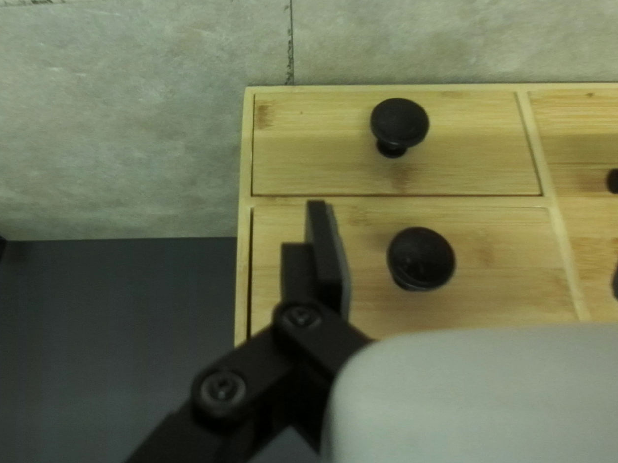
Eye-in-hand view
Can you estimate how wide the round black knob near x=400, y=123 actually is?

2.8 centimeters

